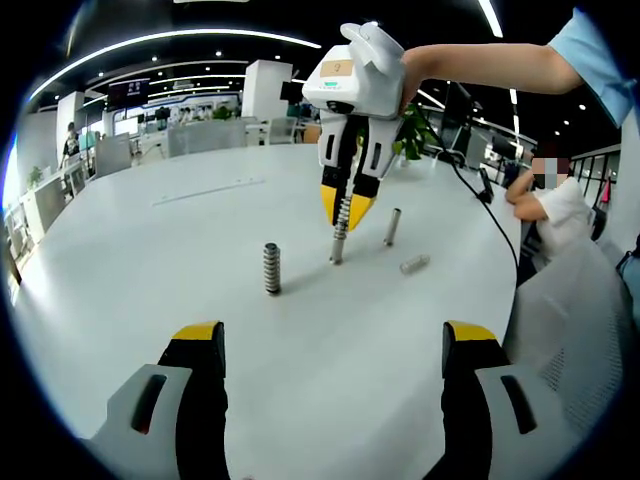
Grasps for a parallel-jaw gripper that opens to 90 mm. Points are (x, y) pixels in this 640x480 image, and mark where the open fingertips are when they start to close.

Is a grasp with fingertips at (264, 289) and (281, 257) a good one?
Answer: Yes

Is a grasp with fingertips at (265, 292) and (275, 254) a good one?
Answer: Yes

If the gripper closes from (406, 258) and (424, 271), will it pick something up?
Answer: Yes

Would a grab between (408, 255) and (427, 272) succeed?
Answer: Yes

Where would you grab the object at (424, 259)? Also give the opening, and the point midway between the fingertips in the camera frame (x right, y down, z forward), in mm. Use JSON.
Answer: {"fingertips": [[408, 257], [424, 270]], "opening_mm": 32, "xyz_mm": [121, 43, 276]}

